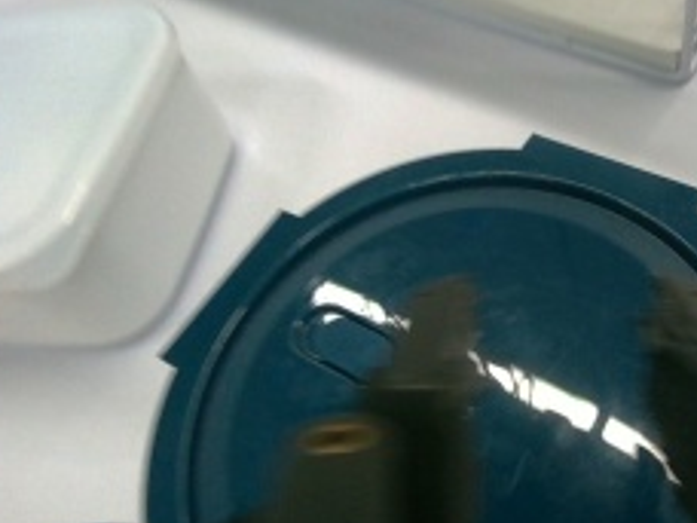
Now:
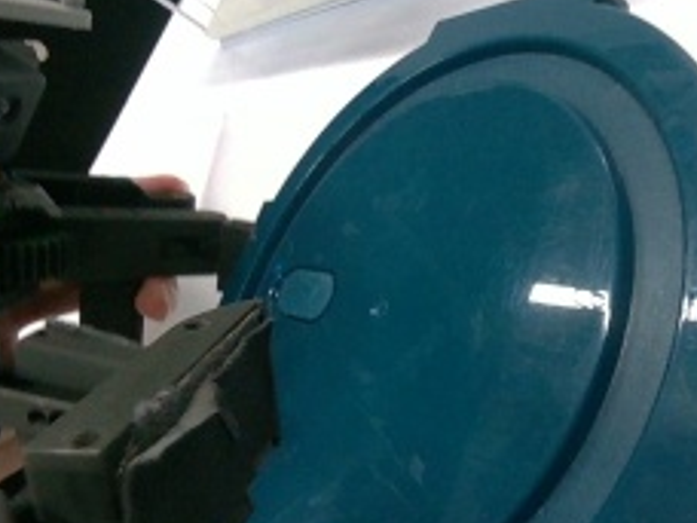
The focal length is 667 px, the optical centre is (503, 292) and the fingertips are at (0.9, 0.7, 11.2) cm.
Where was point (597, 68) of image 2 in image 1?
out of view
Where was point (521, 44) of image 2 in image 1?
[627, 211]
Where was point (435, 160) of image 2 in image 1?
[526, 284]
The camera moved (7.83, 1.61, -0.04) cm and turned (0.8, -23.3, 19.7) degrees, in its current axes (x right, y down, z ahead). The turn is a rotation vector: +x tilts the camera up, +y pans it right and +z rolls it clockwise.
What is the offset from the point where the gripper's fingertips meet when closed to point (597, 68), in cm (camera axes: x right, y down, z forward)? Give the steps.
Match in image 1: out of view, so can't triangulate
Depth ≈ 12.5 cm
Right of the camera = (x - centre x) * depth / focal length = (597 - 503) * 12.5 / 667 = 1.8 cm
Down from the camera = (y - centre y) * depth / focal length = (68 - 292) * 12.5 / 667 = -4.2 cm
From the fingertips = (right, down, depth) - fingertips = (1.8, -4.2, 12.5) - (0.9, 0.7, 11.2) = (0.9, -4.9, 1.3) cm
If I closed now, would that point be between the fingertips? no
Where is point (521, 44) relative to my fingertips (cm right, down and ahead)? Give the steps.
Match in image 1: (627, 211)
Lens distortion: small
Without the rotation = (627, 211) rotated by (-0.8, 23.3, -19.7) degrees = (900, 112)
Shift in x = 900 - 521 = 379 px
Pixels from centre = 900 - 503 = 397 px
Depth = (focal length * move right - pixels from centre * move ahead) / shift = (667 * 7.83 - 397 * (-0.04)) / 379 = (5222.61 - (-15.88)) / 379 = 5238.49 / 379 = 13.8 cm
Right of the camera = (x - centre x) * depth / focal length = (521 - 503) * 13.8 / 667 = 0.4 cm
Down from the camera = (y - centre y) * depth / focal length = (44 - 292) * 13.8 / 667 = -5.1 cm
From the fingertips = (right, down, depth) - fingertips = (0.4, -5.1, 13.8) - (0.9, 0.7, 11.2) = (-0.5, -5.8, 2.6) cm
If I closed now, would that point be between the fingertips? no
